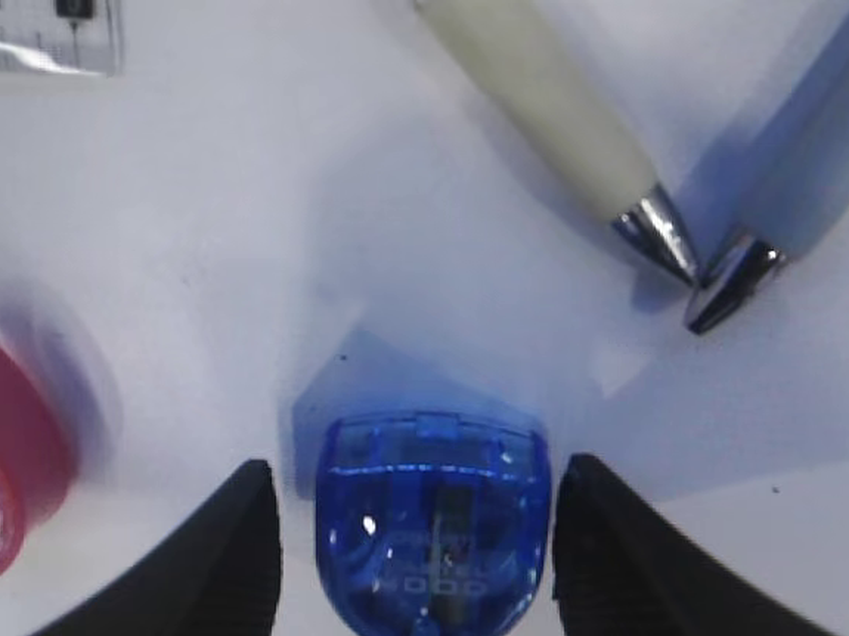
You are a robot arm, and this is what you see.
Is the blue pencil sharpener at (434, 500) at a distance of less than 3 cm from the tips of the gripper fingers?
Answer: yes
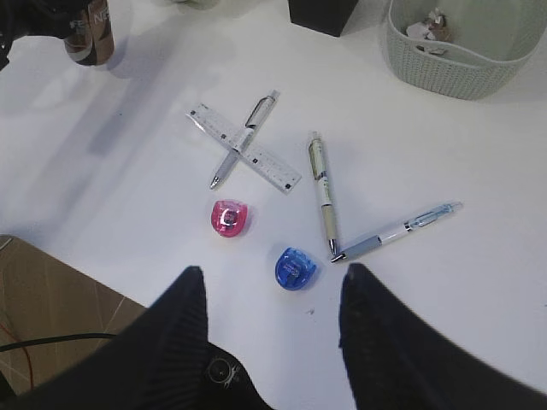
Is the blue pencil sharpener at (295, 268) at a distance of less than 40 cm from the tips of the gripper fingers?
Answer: yes
